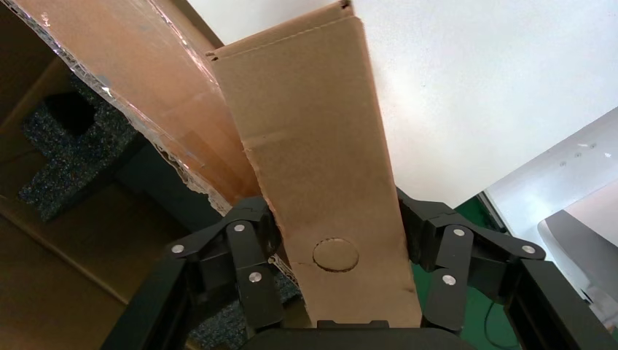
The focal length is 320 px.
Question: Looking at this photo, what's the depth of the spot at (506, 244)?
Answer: Approximately 10.9 cm.

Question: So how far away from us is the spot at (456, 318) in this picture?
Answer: Approximately 7.8 cm.

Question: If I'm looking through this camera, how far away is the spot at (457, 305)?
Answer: Approximately 8.2 cm.

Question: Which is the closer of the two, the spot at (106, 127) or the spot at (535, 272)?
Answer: The spot at (535, 272).

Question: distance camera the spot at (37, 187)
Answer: Approximately 23.9 cm.

